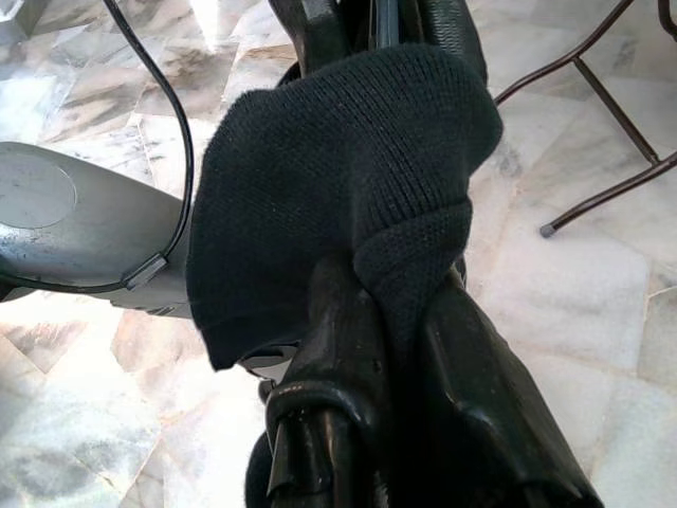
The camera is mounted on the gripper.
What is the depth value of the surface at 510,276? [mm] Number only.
896
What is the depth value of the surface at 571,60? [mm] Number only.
1011
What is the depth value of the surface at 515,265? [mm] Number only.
908
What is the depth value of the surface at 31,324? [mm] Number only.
1079
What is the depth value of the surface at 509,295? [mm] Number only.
875
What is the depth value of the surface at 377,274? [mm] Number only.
68
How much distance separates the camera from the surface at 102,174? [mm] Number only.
272
